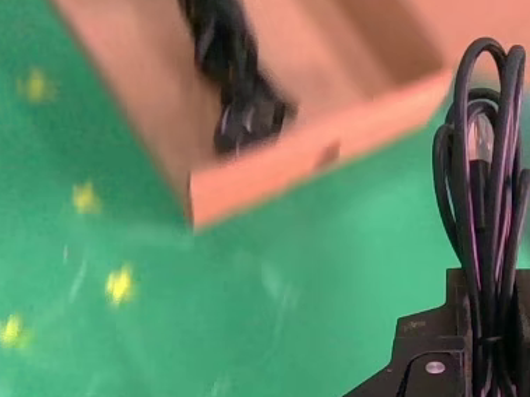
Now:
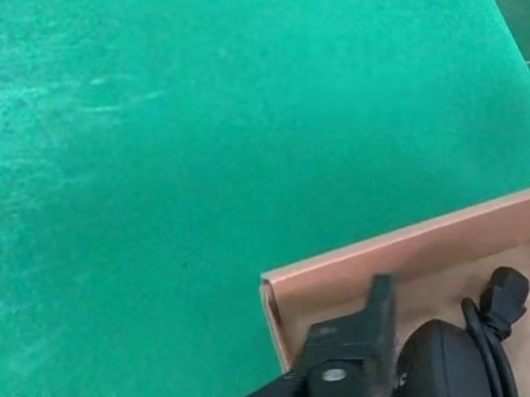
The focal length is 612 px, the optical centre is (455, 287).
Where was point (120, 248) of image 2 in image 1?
out of view
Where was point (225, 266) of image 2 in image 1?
out of view
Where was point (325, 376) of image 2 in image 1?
on the gripper
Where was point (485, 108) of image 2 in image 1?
out of view
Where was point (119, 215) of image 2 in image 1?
out of view
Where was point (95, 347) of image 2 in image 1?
out of view
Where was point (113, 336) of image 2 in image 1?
out of view
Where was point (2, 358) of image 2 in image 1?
out of view
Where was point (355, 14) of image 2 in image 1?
out of view
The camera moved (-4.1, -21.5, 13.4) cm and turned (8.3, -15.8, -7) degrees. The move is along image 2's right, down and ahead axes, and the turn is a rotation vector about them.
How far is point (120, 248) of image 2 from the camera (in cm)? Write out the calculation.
Same point in image 1: out of view, so can't triangulate
Depth ~ 32.4 cm
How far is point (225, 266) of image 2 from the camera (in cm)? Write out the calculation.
Same point in image 1: out of view, so can't triangulate
Depth ~ 33.2 cm
